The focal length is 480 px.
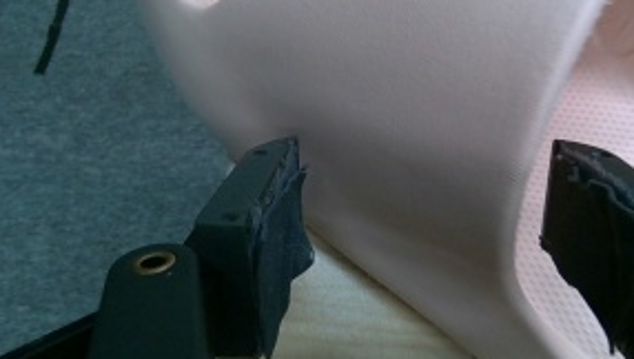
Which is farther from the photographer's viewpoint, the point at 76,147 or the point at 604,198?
the point at 76,147

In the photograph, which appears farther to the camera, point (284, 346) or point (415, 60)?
point (284, 346)

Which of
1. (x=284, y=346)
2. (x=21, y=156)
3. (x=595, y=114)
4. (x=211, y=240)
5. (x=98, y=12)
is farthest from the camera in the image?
(x=98, y=12)

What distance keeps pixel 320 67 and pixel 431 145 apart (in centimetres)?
3.0

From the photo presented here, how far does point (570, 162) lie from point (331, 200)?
53 millimetres

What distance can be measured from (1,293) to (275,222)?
2.746 ft

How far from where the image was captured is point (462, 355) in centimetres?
13.2

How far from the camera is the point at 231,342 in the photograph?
7.6cm

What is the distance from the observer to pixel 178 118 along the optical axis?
84.7cm

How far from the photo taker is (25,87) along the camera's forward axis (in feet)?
2.802

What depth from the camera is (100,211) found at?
2.630 ft

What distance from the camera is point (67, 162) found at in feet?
2.695

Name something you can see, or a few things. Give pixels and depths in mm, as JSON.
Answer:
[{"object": "strap", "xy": [406, 78], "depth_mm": 104}]

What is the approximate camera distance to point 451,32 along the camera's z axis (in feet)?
0.321

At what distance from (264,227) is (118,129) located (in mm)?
832

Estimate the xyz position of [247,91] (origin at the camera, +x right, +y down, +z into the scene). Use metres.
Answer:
(-0.017, -0.022, 0.121)

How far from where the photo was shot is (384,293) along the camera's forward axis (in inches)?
5.37

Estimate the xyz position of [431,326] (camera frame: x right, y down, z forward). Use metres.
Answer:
(0.033, 0.042, 0.135)
